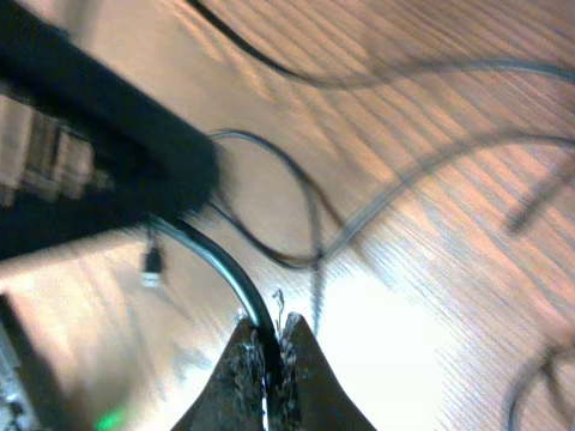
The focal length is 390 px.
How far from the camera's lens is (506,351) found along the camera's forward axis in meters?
0.228

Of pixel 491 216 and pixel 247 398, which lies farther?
pixel 491 216

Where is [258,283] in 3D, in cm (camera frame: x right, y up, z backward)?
(-2.3, -5.3, -30.2)

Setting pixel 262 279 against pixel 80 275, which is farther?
pixel 80 275

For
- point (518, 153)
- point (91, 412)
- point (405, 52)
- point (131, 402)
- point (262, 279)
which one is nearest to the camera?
point (518, 153)

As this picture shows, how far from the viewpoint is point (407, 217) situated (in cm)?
25.5

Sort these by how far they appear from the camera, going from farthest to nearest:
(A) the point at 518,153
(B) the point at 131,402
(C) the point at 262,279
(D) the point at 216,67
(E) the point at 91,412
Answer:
(E) the point at 91,412, (B) the point at 131,402, (D) the point at 216,67, (C) the point at 262,279, (A) the point at 518,153

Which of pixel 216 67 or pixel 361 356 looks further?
pixel 216 67

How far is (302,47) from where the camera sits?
294 millimetres

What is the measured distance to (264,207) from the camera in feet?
0.994

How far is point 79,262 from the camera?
40.1 centimetres

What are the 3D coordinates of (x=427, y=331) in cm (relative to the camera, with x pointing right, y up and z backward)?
(8.7, -7.2, -24.7)

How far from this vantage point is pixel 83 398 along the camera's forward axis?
0.391 metres

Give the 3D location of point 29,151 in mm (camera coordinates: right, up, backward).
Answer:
(-45, 11, -65)

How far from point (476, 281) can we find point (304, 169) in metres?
0.134

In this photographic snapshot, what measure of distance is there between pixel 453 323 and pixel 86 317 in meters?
0.347

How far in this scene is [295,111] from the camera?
29.4cm

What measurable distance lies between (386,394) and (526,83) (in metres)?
0.208

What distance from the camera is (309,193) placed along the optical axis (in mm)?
286

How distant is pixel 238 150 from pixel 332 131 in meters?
0.080

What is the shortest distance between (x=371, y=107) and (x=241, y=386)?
0.239 meters

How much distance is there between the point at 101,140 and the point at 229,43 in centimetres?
28.5

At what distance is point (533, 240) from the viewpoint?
225 millimetres
